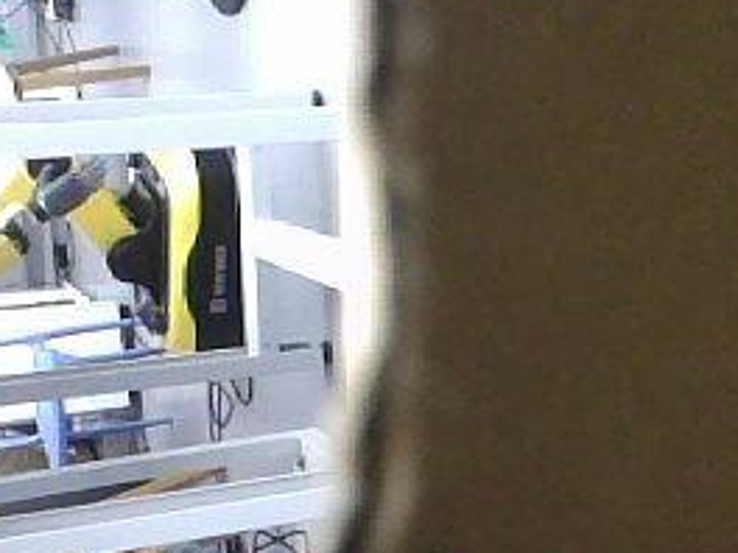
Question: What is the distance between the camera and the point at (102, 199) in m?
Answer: 4.29m

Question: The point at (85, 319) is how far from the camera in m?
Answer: 4.54m

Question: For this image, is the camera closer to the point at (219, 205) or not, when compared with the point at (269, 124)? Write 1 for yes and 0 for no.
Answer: 0

